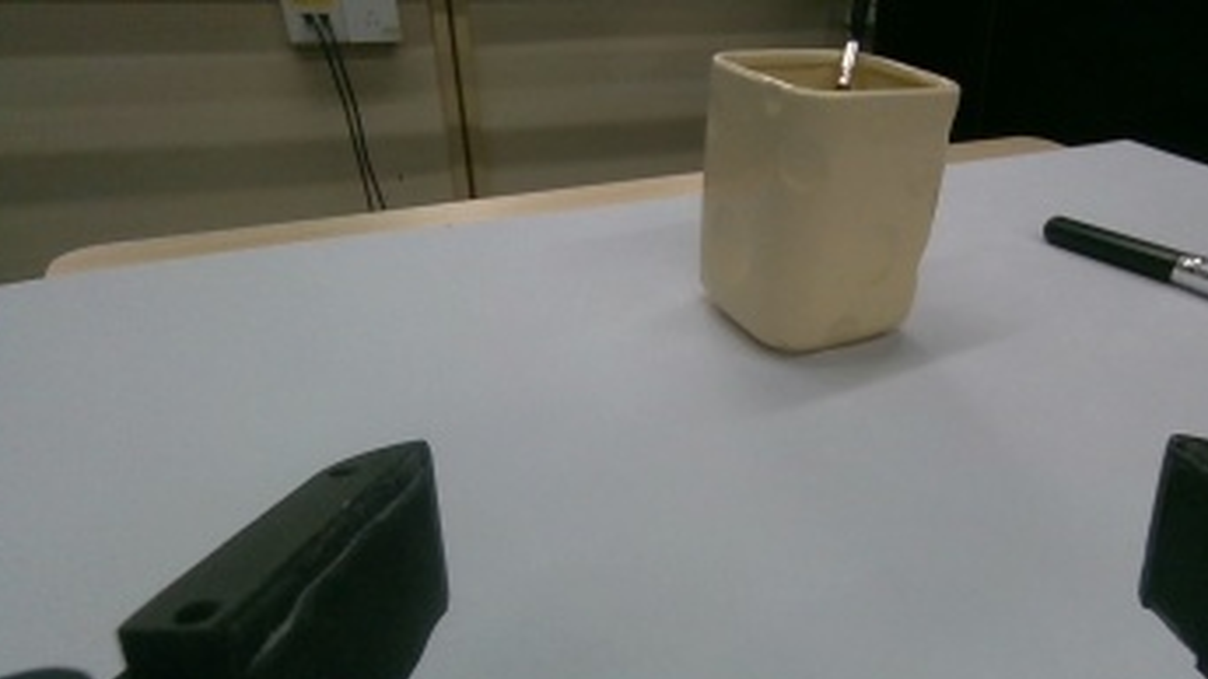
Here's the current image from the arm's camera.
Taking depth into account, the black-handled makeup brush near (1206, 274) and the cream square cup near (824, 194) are 25.4 centimetres apart.
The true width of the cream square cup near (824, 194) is 9.6 centimetres.
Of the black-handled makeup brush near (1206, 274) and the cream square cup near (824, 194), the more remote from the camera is the black-handled makeup brush.
